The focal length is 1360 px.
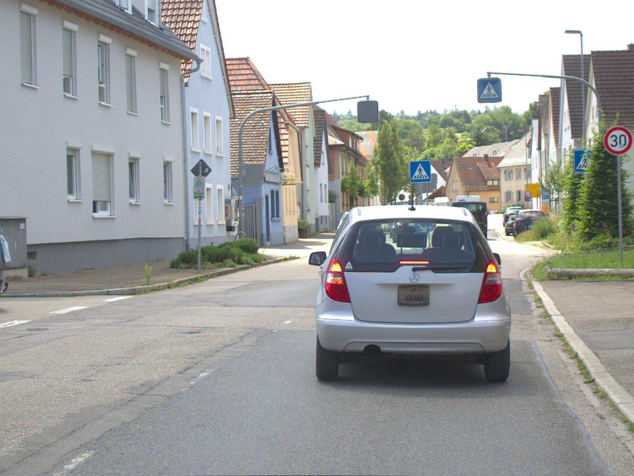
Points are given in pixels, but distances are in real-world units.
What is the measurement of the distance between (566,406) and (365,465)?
10.5 ft

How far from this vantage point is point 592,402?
37.2ft

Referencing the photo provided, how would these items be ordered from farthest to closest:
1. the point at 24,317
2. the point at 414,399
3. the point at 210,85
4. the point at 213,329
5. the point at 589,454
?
the point at 210,85 → the point at 24,317 → the point at 213,329 → the point at 414,399 → the point at 589,454

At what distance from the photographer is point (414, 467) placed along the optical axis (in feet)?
27.9

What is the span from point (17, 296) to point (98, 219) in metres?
9.25

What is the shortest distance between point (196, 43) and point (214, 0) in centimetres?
234

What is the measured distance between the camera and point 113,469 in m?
8.21

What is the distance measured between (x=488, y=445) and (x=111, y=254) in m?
27.6

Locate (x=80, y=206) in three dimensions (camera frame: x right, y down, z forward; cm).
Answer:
(-582, -77, 3326)

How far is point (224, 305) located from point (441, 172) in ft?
82.9

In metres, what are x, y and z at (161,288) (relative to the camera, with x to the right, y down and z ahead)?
(-3.17, 1.01, 27.59)

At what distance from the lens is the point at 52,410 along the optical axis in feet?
34.2

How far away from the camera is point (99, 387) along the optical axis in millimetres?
11805

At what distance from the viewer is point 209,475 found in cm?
808

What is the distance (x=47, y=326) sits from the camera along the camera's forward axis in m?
18.8

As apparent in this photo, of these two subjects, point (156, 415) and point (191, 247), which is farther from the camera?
point (191, 247)

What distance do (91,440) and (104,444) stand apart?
9.5 inches

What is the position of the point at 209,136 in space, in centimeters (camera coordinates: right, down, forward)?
(-373, -350, 4711)

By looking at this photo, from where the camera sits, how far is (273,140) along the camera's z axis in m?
59.5

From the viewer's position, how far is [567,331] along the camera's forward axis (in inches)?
688

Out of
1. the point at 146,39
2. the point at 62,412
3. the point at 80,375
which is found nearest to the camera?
the point at 62,412

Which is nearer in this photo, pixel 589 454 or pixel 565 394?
pixel 589 454

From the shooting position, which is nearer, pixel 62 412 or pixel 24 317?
pixel 62 412
